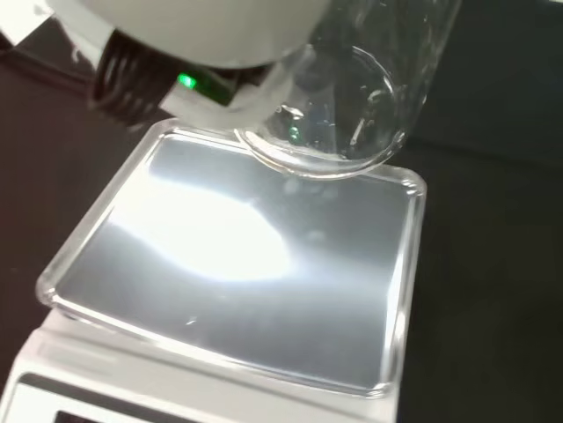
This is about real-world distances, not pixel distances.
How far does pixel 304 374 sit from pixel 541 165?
1.067ft

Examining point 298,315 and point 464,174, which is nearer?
point 298,315

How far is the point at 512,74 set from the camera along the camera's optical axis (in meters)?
0.560

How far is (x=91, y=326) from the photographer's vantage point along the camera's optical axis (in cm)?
28.0

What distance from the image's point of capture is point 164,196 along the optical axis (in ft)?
1.063

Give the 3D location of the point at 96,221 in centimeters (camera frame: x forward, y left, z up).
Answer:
(30.7, 10.6, -0.5)

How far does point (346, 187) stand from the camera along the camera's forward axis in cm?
33.5

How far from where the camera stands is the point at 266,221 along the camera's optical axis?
31.4cm

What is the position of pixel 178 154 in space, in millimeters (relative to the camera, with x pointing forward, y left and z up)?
(349, 69, 37)

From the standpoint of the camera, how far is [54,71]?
0.508 metres

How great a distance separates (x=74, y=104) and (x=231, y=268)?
0.897 feet

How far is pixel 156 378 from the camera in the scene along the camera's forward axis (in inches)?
10.46

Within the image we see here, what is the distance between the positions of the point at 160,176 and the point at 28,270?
0.114 metres

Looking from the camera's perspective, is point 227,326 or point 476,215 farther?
point 476,215

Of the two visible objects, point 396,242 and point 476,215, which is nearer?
point 396,242

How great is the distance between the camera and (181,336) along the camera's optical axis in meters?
0.268

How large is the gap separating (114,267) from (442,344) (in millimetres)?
207

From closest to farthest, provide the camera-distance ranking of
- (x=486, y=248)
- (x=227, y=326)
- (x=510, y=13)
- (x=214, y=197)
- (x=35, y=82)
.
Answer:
(x=227, y=326) → (x=214, y=197) → (x=486, y=248) → (x=35, y=82) → (x=510, y=13)

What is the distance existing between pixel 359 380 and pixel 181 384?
0.283ft

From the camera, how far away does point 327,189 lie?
0.334 meters

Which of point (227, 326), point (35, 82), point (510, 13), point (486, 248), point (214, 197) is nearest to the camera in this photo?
point (227, 326)

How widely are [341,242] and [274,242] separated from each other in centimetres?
3.9

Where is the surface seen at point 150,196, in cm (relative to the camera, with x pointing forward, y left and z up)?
(32.3, 8.0, 1.0)
